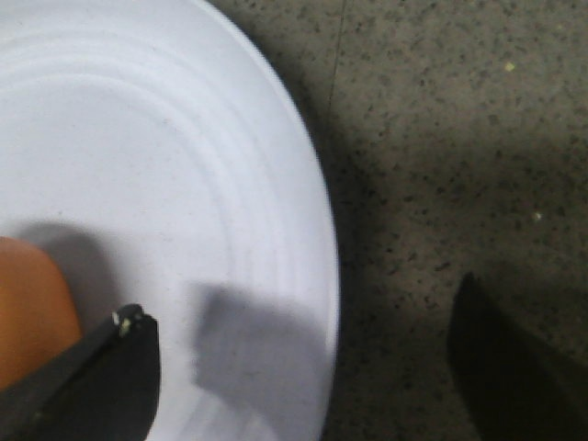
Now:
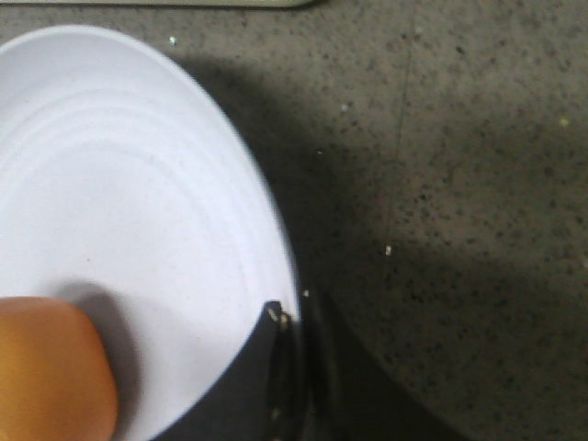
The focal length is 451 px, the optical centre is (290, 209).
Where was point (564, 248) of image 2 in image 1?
[512, 201]
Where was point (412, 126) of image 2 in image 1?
[343, 71]
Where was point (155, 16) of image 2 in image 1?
out of view
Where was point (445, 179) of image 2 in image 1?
[380, 129]
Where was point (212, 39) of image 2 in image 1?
out of view
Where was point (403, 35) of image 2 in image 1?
out of view
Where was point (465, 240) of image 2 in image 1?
[403, 196]
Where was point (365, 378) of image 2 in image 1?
on the gripper
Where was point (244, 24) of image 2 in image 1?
out of view
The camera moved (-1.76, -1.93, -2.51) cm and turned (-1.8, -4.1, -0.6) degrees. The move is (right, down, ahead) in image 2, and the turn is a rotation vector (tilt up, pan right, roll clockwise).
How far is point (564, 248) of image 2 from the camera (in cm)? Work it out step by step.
In image 1: (512, 201)
Lens distortion: small
Corrected for the turn = (512, 201) rotated by (1.8, 4.1, 0.6) degrees = (554, 189)
Disparity in y = 189 - 248 = -59 px
Pixels from centre = 189 - 209 = -20 px
Depth = (focal length * move down - pixels from centre * move ahead) / disparity = (451 * (-1.93) - (-20) * (-2.51)) / (-59) = (-870.43 - 50.2) / (-59) = -920.63 / (-59) = 15.6 cm
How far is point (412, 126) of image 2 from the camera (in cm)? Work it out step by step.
In image 1: (343, 71)
Lens distortion: small
Corrected for the turn = (343, 71) rotated by (1.8, 4.1, 0.6) degrees = (378, 54)
Disparity in y = 54 - 126 = -72 px
Pixels from centre = 54 - 209 = -155 px
Depth = (focal length * move down - pixels from centre * move ahead) / disparity = (451 * (-1.93) - (-155) * (-2.51)) / (-72) = (-870.43 - 389.05) / (-72) = -1259.48 / (-72) = 17.5 cm
